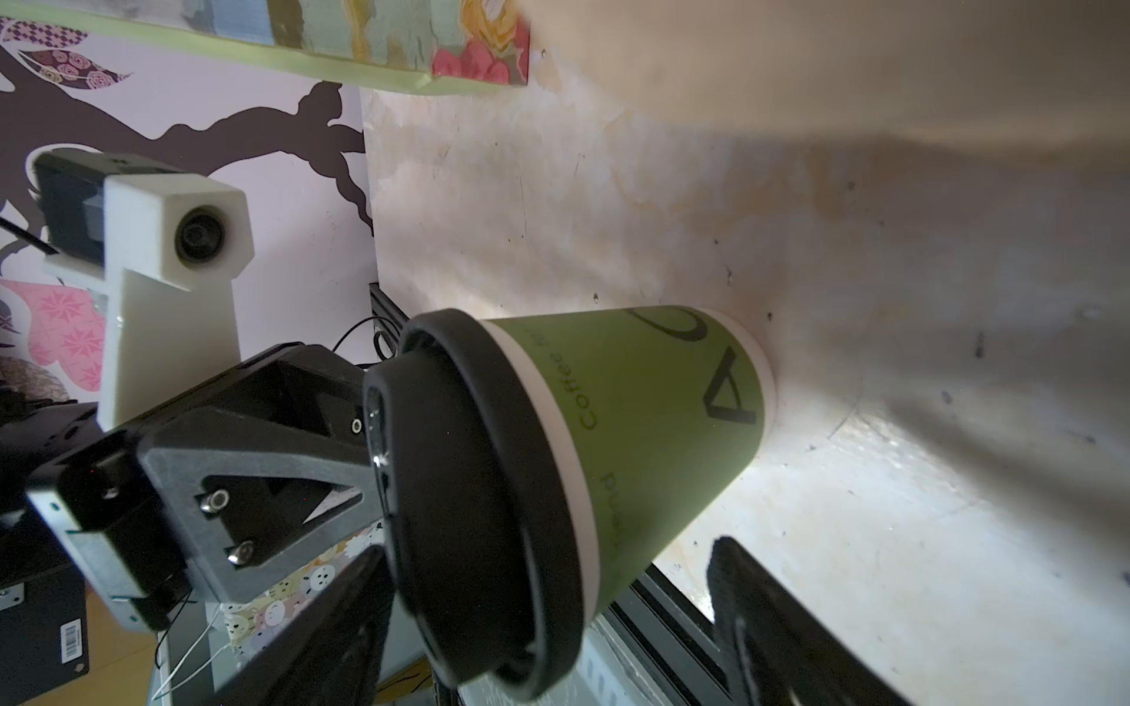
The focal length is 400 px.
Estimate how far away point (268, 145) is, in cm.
54.6
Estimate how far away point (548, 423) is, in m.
0.08
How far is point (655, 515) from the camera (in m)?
0.09
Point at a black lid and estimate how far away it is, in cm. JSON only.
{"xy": [480, 548], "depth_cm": 7.0}
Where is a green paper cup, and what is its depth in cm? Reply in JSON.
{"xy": [562, 432], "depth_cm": 7.9}
